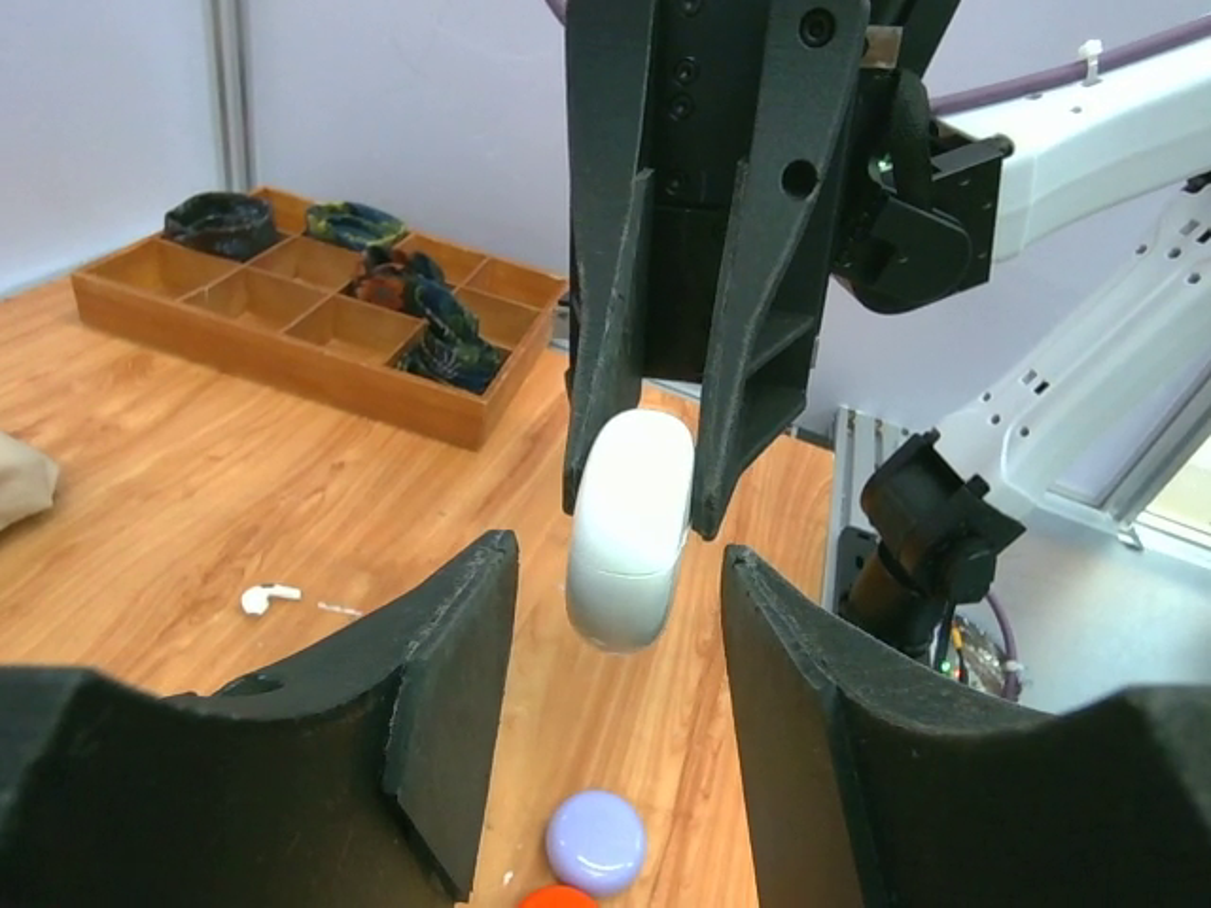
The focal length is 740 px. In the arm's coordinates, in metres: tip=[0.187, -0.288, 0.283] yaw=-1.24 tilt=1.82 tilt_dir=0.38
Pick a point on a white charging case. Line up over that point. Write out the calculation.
White charging case: pixel (632, 500)
Spot straight below the gripper: (613, 552)
Offset right in the picture ≈ 0.000 m
Offset up in the picture ≈ -0.010 m, ignoring height (the point only appears above the landing spot because of the viewpoint)
Picture right, in the arm's axes = (cos(yaw), sin(yaw)) = (cos(-1.24), sin(-1.24)) = (0.325, -0.946)
Picture up, in the arm's axes = (-sin(yaw), cos(yaw)) = (0.946, 0.325)
Move = offset right × picture right + offset up × picture up = 0.000 × (0.325, -0.946) + (-0.010) × (0.946, 0.325) = (-0.009, -0.003) m
Goal = tip + move = (0.187, -0.288) + (-0.009, -0.003) = (0.178, -0.291) m
Distance to move = √((-0.009)² + (-0.003)²) = 0.009 m
Lined up before the move (within 0.02 m)? 0.009 < 0.02, so yes
